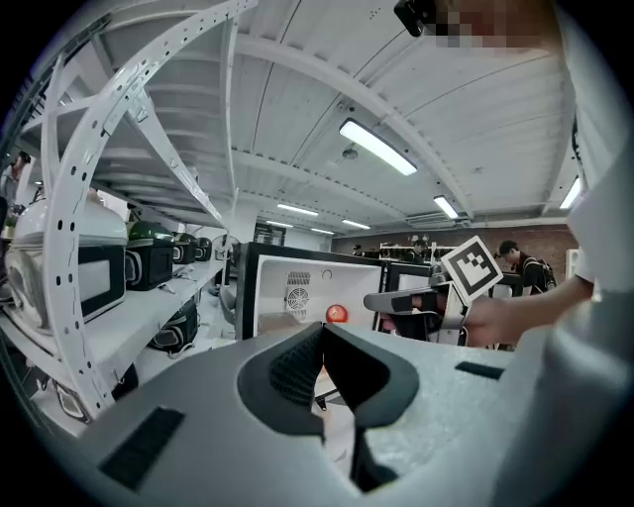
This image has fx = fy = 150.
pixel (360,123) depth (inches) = 46.5
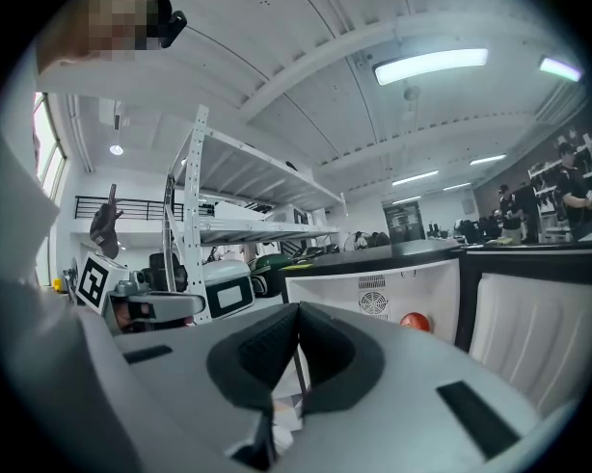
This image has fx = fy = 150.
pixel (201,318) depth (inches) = 15.8
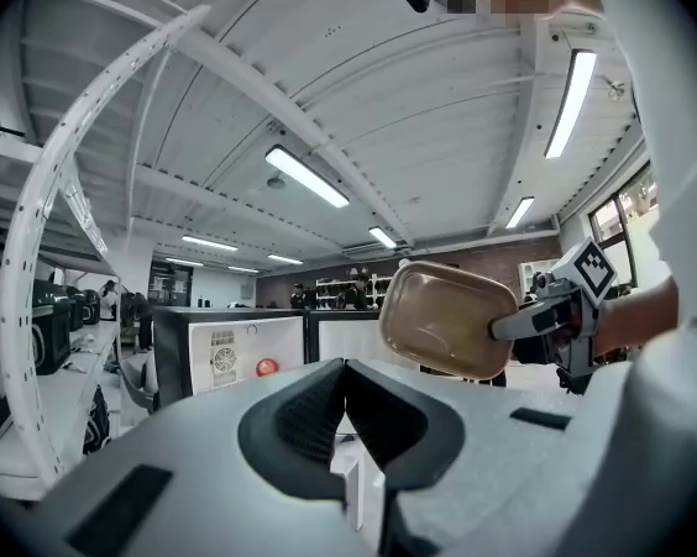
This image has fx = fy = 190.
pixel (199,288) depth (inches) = 167.7
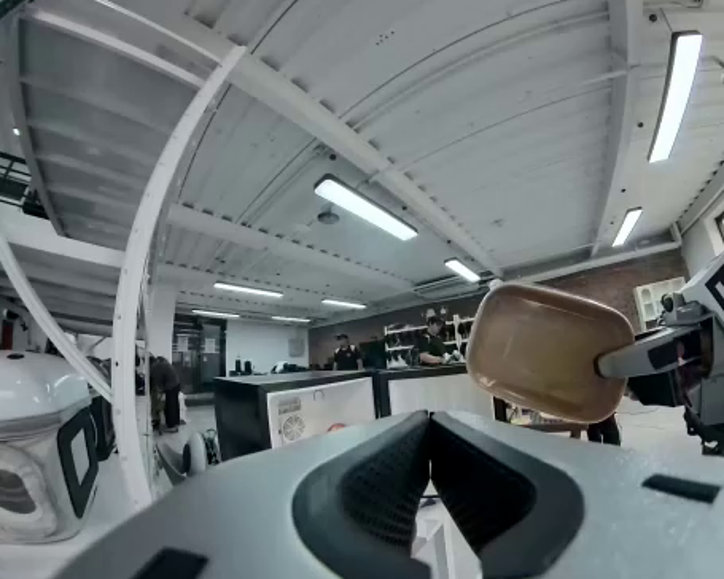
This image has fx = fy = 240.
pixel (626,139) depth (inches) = 38.3
